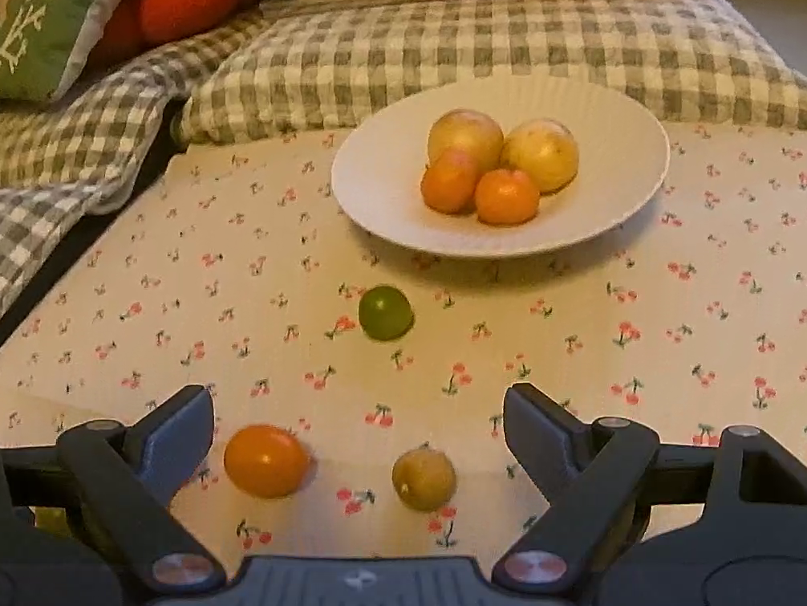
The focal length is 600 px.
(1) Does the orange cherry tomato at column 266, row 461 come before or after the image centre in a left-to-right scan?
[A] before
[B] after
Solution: A
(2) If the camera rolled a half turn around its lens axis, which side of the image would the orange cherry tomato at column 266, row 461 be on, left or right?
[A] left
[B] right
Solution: B
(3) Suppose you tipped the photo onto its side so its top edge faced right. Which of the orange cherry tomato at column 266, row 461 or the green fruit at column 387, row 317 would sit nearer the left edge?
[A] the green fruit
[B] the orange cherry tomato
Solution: B
